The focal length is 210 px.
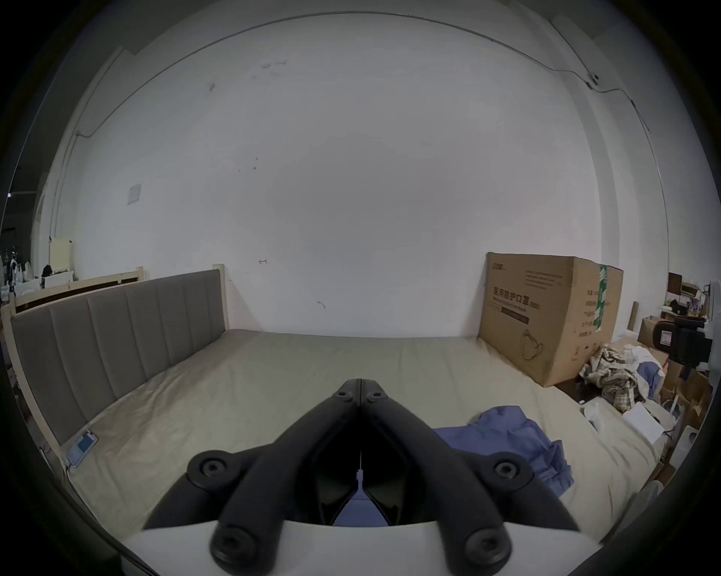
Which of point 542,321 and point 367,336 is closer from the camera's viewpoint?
point 542,321

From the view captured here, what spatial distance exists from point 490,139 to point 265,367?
1716 millimetres

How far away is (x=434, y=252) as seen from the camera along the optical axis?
1.072 meters

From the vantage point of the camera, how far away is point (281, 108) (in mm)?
927

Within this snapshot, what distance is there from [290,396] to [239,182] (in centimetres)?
115.1

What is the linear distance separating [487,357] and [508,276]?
1.349ft

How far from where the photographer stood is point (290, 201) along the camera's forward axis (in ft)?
3.385

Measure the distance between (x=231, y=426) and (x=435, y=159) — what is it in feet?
4.664

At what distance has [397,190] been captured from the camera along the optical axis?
40.11 inches

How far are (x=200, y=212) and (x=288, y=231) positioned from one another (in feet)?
2.133

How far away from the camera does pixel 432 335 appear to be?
1.149 m

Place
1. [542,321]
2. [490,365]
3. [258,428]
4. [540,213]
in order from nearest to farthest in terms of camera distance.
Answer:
1. [258,428]
2. [542,321]
3. [490,365]
4. [540,213]

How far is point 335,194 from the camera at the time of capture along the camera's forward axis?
3.367 feet

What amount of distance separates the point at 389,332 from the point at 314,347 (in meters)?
0.420

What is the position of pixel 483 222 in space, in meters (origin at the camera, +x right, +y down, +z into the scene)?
(0.695, -0.373, 1.038)

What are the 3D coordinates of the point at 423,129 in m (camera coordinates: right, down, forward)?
(0.353, -0.901, 0.952)

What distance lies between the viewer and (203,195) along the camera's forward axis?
3.326 feet

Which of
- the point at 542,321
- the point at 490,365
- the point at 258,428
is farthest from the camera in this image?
the point at 490,365

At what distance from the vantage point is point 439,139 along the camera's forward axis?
0.960 metres

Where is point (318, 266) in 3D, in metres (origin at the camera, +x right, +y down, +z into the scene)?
(-0.220, -0.115, 1.089)

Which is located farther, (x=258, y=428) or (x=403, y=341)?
(x=403, y=341)

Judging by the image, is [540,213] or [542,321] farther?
[540,213]

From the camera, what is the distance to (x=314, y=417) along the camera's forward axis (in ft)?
0.231
